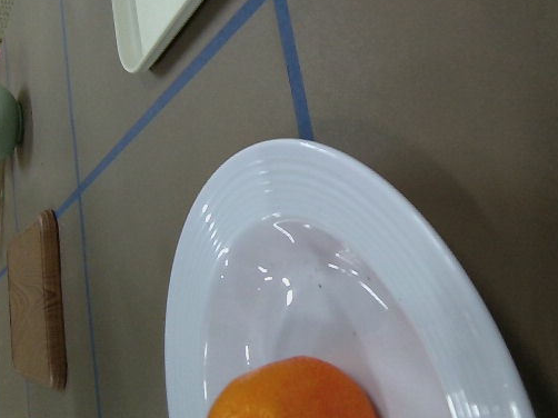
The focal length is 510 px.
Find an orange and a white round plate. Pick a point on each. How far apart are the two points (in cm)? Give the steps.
Orange: at (294, 397), depth ~ 18.1 cm
White round plate: at (267, 193), depth ~ 20.6 cm
Offset across the image ~ 7.2 cm
Depth offset = 20.6 - 18.1 = 2.5 cm
Distance = sqrt(offset across the image**2 + depth offset**2) = sqrt(7.2**2 + 2.5**2) = 7.6 cm
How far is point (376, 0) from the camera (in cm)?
20.6
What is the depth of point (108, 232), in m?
0.479
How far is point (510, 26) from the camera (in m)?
0.161
